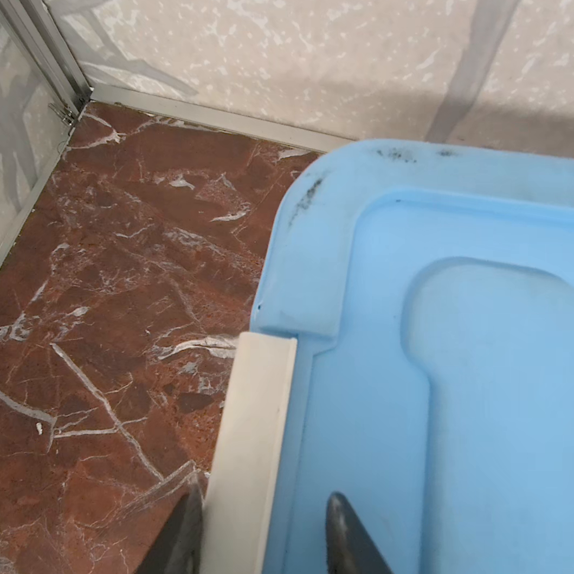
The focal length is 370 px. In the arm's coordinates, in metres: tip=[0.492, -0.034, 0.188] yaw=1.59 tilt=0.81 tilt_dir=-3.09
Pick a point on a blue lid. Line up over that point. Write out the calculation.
Blue lid: at (533, 315)
Where the gripper would land: (262, 519)
Error right in the image ≈ 0.081 m
Error up in the image ≈ 0.050 m
Image right, in the arm's axes = (cos(yaw), sin(yaw)) = (cos(1.59), sin(1.59)) = (-0.019, 1.000)
Image up, in the arm's axes = (-sin(yaw), cos(yaw)) = (-1.000, -0.019)
Move = error right · image right + error up · image up = 0.081 · (-0.019, 1.000) + 0.050 · (-1.000, -0.019) = (-0.052, 0.080) m
Goal = tip + move = (0.492, -0.034) + (-0.052, 0.080) = (0.440, 0.046) m
Distance to move = √((-0.052)² + 0.080²) = 0.095 m
Already lined up (within 0.02 m)? 0.095 ≥ 0.02, so no
